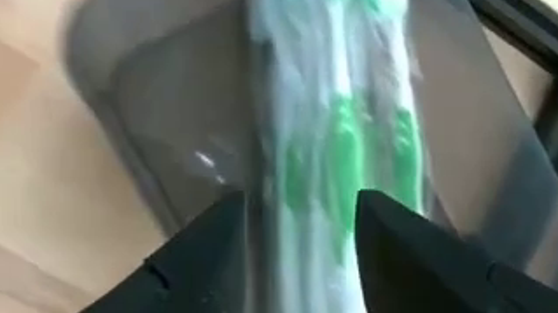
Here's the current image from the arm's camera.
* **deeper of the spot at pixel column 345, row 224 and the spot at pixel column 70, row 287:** The spot at pixel column 70, row 287.
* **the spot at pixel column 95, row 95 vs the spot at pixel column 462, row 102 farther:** The spot at pixel column 462, row 102.
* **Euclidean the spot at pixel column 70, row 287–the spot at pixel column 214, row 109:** 10.1 centimeters.
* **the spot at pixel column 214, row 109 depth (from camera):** 26.3 centimeters.
